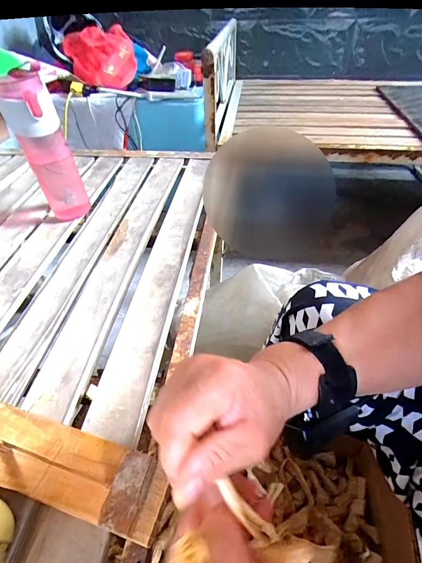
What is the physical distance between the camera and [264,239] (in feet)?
3.713

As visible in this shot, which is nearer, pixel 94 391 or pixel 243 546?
pixel 243 546

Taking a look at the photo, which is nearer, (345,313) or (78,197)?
(345,313)

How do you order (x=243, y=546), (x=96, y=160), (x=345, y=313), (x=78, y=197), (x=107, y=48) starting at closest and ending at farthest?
1. (x=243, y=546)
2. (x=345, y=313)
3. (x=78, y=197)
4. (x=96, y=160)
5. (x=107, y=48)

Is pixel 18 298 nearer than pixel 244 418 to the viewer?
No

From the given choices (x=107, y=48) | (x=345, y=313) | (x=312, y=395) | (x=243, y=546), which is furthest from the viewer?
(x=107, y=48)

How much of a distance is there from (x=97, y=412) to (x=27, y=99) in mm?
418

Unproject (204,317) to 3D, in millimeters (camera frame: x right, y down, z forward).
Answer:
(-14, 73, 660)

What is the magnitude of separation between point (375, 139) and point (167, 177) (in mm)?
647

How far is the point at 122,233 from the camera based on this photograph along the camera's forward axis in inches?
21.21

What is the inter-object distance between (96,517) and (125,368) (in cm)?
14.5

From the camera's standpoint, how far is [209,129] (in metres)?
0.864

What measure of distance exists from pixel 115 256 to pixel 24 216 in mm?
230

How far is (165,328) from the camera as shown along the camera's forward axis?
15.71 inches

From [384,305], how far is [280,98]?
117.1 cm

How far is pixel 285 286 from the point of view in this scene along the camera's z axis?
1.913 feet

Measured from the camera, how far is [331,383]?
0.250 m

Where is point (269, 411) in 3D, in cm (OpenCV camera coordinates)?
(3.7, 8.4, 20.5)

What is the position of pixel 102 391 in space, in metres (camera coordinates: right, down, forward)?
(-0.119, 0.121, 0.352)

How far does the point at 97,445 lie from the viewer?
11.52 inches

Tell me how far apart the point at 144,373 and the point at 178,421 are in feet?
0.645

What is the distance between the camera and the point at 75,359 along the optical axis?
1.240 ft

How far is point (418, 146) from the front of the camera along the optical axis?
0.877 meters
